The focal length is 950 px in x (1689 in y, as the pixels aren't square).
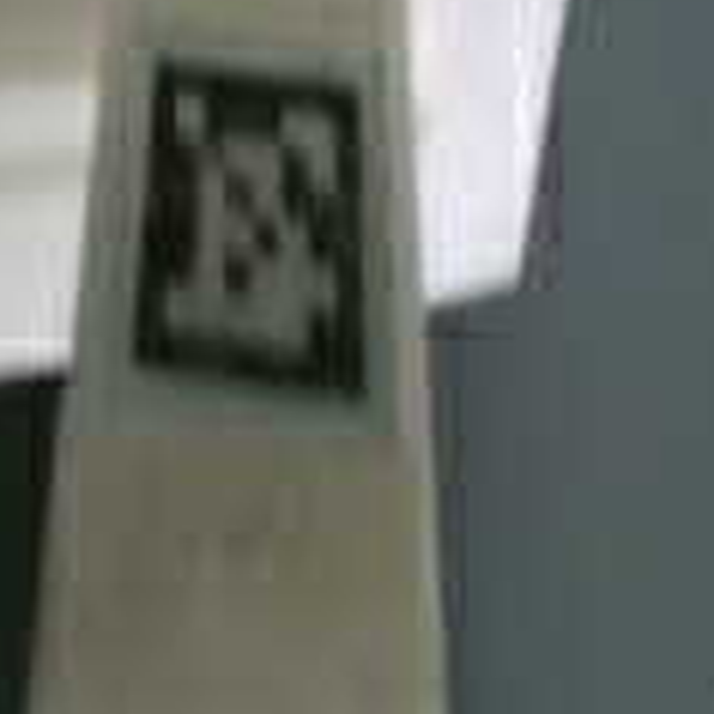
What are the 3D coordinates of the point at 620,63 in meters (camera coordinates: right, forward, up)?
(0.049, 0.182, 0.031)

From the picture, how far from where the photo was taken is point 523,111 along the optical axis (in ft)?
0.470

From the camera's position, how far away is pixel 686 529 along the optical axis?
0.772 feet

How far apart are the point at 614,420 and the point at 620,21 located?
0.193 feet

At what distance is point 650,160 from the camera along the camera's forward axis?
19.2cm

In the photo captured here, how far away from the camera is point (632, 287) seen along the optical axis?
0.204 meters

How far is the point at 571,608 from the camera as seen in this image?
0.772 ft

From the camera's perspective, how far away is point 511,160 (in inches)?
5.76

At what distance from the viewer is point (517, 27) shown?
0.450 feet

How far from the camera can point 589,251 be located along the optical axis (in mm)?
198

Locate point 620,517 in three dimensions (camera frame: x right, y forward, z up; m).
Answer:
(0.061, 0.229, -0.021)

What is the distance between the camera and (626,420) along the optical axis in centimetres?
21.9

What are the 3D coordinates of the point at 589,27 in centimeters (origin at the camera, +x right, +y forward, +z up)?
(4.2, 17.6, 3.4)

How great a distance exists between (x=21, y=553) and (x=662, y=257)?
13.7cm

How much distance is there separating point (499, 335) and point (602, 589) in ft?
0.190
